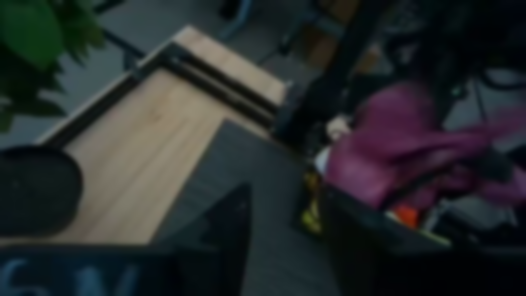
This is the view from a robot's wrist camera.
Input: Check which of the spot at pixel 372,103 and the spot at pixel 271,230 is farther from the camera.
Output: I think the spot at pixel 271,230.
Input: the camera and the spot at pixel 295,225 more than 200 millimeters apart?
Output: Yep
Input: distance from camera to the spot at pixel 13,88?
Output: Maybe 173 millimeters.
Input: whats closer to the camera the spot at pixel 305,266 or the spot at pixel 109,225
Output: It's the spot at pixel 109,225.
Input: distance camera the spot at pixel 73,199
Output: It's 347 millimeters away.
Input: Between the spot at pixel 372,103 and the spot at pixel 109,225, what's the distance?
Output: It comes to 427 millimeters.
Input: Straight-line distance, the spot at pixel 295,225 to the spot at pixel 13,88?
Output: roughly 486 millimeters
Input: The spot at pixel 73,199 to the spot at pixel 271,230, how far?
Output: I get 335 millimeters.
